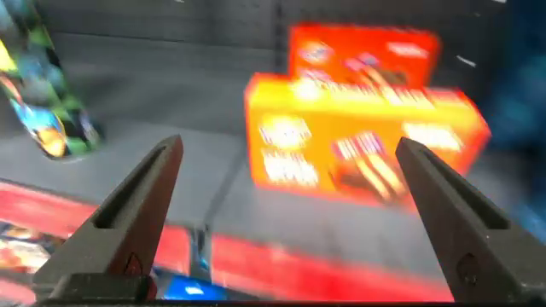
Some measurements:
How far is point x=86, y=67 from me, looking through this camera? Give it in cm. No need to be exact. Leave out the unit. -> 52
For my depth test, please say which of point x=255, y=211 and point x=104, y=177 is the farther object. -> point x=104, y=177
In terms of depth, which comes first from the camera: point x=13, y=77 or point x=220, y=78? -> point x=13, y=77
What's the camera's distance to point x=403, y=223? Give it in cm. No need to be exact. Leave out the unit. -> 27
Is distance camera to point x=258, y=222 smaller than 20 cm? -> no
